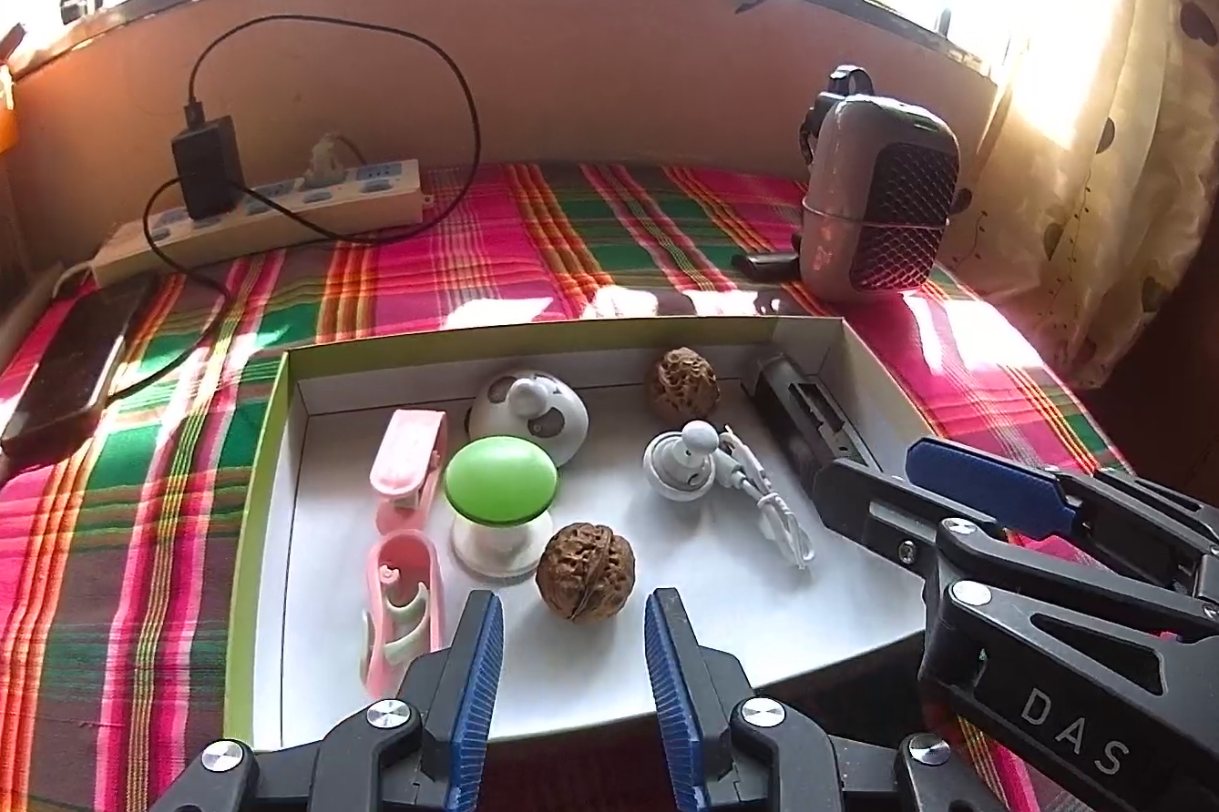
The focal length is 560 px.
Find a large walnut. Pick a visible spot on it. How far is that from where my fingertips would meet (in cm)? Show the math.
Where the fingertips would meet: at (570, 609), depth ≈ 13.1 cm
Large walnut: at (583, 573), depth ≈ 15.2 cm
Forward = object depth - fingertip depth = 15.2 - 13.1 = 2.1 cm
Right of the fingertips ≈ 0.4 cm
Down from the fingertips ≈ -0.5 cm
Straight-line distance = √(forward² + right² + down²) = √(2.1² + 0.4² + (-0.5)²) = 2.2 cm
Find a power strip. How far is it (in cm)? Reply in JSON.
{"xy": [371, 195], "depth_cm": 31.9}
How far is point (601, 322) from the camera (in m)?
0.210
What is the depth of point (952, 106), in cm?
44.4
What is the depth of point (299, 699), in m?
0.138
